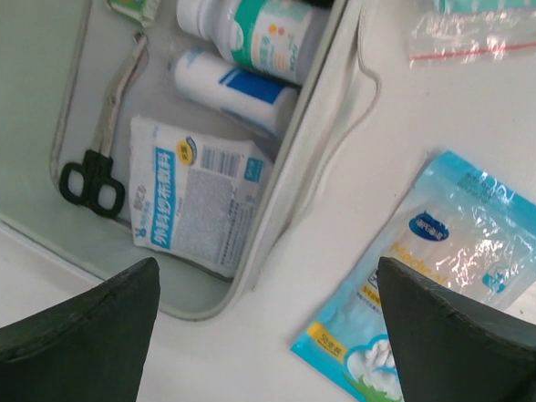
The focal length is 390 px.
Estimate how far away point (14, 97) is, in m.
0.279
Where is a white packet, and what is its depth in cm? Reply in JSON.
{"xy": [199, 173], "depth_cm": 27.6}
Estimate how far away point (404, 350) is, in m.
0.120
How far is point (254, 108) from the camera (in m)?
0.241
